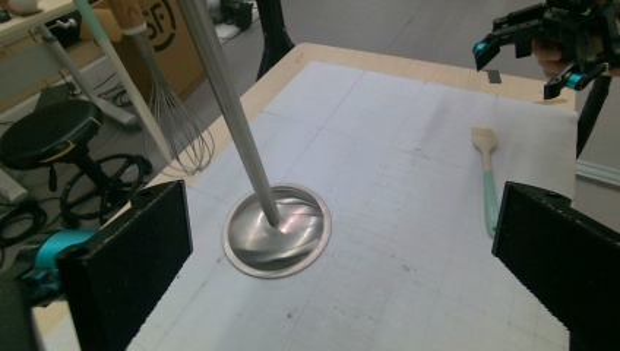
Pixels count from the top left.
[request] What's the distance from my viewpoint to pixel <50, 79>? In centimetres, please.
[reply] 195.5 centimetres.
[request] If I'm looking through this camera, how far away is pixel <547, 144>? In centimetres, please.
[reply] 47.3 centimetres.
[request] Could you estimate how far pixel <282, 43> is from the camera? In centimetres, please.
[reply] 147.0 centimetres.
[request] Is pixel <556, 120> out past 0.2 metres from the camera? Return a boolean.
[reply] True
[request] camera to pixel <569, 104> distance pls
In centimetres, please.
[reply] 53.4 centimetres.
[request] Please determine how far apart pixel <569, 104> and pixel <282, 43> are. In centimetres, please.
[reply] 120.0 centimetres.
